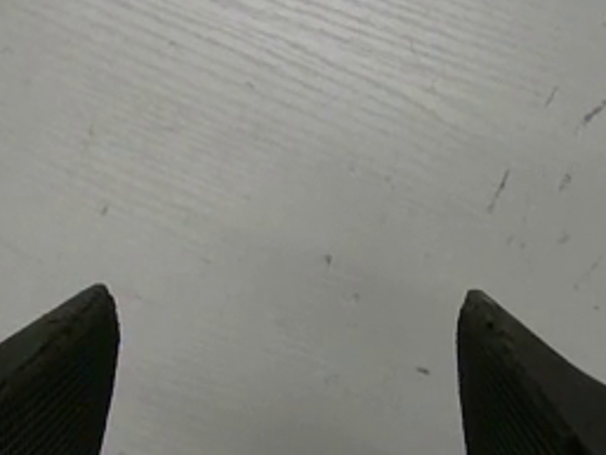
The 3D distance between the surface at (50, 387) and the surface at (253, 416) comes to 8.7 in.
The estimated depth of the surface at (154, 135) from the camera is 13.0 in.
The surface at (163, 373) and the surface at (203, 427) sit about 0.9 in from each other.
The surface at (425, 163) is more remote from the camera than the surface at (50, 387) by 8.4 in.
